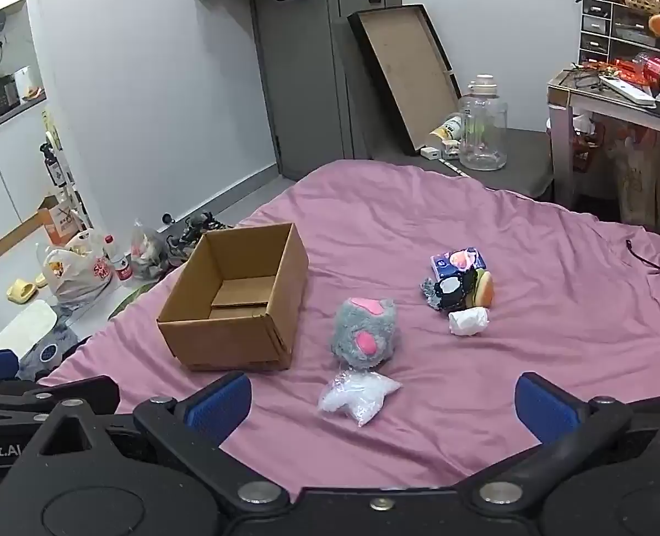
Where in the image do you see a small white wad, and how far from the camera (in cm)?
[470,323], 46.5 cm

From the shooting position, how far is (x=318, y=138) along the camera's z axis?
5.890 ft

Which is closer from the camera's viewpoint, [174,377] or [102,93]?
[174,377]

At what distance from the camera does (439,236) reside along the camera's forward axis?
68.1 cm

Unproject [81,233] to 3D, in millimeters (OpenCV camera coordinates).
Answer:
(-1111, -155, 1587)

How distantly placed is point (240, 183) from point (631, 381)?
182.5 centimetres

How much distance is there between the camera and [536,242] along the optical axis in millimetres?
610

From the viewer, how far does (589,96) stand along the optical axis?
22.54 inches

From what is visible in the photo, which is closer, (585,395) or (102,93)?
(585,395)

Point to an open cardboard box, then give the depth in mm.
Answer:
(238, 297), 637 mm

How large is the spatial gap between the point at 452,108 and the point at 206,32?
1.097 metres

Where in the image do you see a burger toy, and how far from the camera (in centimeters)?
[484, 288], 50.9 centimeters

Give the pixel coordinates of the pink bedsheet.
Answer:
[562, 330]

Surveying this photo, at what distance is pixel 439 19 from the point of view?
1.108 metres

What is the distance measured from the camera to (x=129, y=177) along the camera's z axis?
150.6 centimetres

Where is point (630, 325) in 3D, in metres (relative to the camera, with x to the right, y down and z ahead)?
(0.402, 0.078, 0.443)

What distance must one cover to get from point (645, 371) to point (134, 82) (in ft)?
5.712

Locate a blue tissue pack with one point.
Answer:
(457, 261)

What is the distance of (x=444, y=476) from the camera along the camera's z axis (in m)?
0.355

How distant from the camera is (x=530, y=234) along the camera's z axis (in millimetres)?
628

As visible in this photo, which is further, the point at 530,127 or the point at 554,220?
the point at 530,127

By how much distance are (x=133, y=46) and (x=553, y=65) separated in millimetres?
1472

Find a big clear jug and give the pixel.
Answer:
(483, 130)
